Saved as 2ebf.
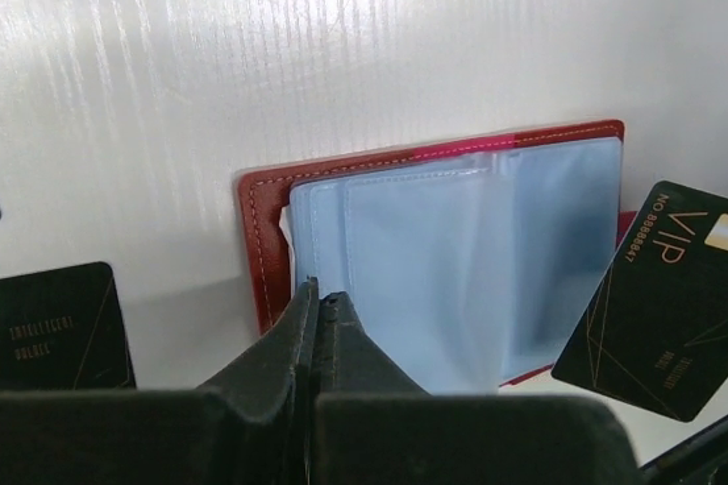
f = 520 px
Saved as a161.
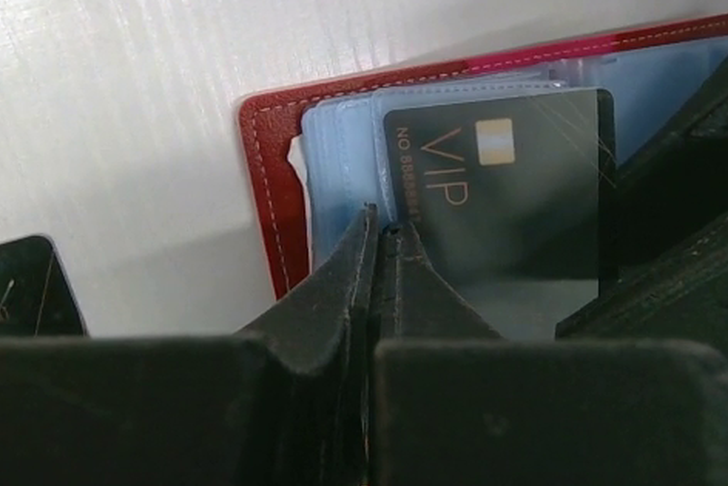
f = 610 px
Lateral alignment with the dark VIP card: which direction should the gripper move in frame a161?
Right.

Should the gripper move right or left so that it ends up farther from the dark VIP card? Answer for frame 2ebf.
Left.

